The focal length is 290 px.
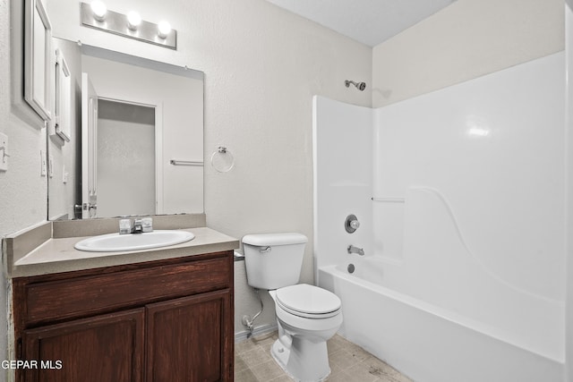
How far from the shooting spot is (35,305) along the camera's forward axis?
991mm

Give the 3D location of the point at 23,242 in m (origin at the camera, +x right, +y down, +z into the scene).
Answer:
(-0.93, 0.18, 1.03)

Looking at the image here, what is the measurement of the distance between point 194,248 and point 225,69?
4.28 feet

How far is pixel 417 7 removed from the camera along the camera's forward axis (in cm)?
223

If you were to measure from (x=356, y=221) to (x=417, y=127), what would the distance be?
3.06ft

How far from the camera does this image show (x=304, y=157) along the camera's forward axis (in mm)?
2369

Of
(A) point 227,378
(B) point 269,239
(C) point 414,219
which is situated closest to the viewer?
(A) point 227,378

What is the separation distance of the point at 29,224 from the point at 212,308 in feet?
2.70

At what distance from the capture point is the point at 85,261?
1.06 metres

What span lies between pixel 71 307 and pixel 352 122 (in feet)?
7.63

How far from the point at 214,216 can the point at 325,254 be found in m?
1.00

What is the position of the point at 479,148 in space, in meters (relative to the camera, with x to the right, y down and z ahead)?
(1.33, -0.30, 2.00)

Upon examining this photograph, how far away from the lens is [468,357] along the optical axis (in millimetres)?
1436

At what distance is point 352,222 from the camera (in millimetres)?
2506

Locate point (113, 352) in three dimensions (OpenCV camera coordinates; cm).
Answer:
(-67, 62, 112)

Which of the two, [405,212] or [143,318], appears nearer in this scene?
[143,318]

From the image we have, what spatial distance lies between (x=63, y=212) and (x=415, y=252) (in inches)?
93.2

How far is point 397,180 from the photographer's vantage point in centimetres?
257

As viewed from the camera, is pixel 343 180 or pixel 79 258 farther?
pixel 343 180

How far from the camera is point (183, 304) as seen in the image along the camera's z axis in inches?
49.9

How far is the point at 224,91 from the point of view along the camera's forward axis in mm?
1995

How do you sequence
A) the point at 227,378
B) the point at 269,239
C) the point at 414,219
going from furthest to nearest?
the point at 414,219 > the point at 269,239 > the point at 227,378
